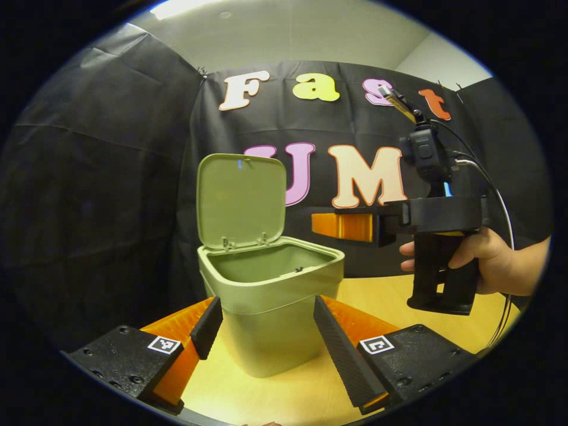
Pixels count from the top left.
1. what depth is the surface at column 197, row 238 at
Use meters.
0.816 metres
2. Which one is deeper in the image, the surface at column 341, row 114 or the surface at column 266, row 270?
The surface at column 341, row 114
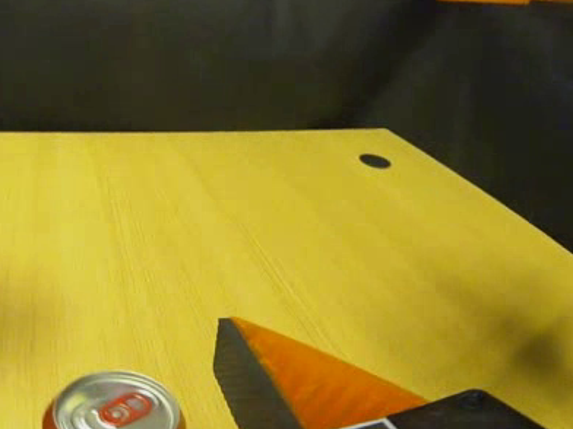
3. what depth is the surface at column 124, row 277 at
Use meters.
0.387 metres
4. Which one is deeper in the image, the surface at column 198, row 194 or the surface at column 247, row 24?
The surface at column 247, row 24
